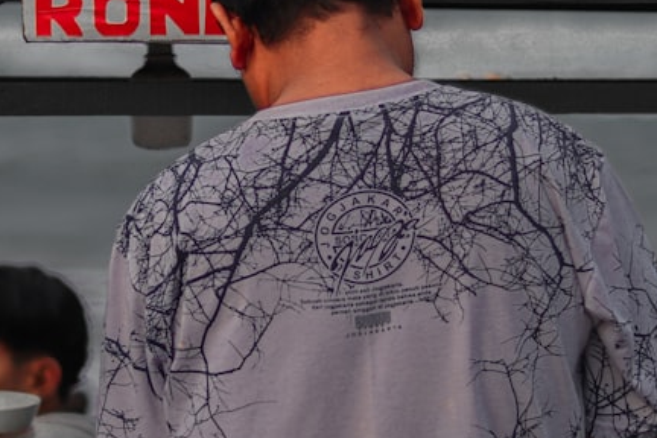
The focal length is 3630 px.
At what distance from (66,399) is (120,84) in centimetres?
423

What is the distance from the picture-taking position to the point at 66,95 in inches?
201

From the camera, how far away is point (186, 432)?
3309 millimetres

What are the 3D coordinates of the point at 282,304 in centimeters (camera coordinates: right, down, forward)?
(-4, 8, 318)

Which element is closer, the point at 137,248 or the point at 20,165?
the point at 137,248

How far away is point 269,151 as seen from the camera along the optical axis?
10.6ft

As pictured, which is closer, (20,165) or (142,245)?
(142,245)

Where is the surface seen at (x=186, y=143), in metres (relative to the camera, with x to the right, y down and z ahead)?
(-0.25, -0.13, 6.42)

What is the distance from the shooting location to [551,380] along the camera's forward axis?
3.26m

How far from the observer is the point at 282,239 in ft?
10.5

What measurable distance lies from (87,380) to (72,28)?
11.1 meters

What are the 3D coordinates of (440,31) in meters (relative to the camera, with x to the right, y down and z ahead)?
(1.22, -2.04, 39.55)

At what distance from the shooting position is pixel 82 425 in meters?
7.09

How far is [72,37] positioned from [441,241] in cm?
184

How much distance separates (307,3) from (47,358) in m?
5.44

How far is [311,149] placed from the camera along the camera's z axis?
3.21 meters

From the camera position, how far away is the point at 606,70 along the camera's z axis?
3968 cm

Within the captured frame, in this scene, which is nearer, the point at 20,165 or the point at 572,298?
the point at 572,298

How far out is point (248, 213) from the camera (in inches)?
126

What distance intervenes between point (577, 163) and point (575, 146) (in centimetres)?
2

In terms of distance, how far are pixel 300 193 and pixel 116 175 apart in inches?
1383
